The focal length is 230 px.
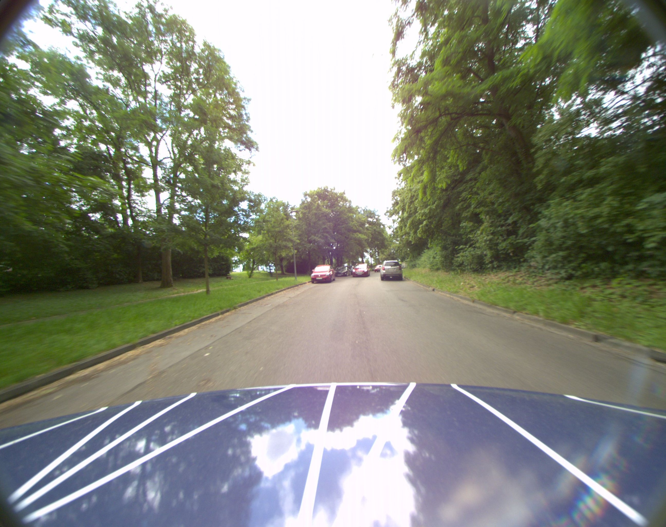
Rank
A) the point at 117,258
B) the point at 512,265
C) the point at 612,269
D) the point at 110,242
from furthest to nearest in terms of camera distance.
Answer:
the point at 117,258, the point at 110,242, the point at 512,265, the point at 612,269

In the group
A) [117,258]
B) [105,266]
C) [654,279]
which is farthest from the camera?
[117,258]

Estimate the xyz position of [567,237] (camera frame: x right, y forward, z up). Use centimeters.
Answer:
(632, 634, 76)

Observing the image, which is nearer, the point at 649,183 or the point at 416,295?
the point at 649,183

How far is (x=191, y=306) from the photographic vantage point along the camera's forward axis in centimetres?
817

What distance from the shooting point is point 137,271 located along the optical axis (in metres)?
16.9

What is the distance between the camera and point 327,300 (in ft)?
35.5

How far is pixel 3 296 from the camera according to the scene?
1031cm

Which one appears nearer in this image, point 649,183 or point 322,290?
point 649,183

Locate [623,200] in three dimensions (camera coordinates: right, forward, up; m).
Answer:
(6.18, 4.99, 1.40)

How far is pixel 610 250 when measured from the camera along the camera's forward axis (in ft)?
18.9

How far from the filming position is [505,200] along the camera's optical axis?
935 cm

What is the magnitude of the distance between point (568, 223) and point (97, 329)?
11.8 m

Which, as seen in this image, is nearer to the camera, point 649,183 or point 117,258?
point 649,183

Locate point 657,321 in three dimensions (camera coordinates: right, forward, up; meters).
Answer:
(5.81, 4.20, -0.99)

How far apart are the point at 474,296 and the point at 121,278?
20552mm

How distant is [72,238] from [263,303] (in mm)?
13098

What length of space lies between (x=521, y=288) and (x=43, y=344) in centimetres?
1276

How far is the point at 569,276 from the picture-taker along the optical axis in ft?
21.7

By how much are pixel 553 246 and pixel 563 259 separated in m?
0.45

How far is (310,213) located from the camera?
93.0 ft

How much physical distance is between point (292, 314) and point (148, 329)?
3833 millimetres

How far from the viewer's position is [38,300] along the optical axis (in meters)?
10.7
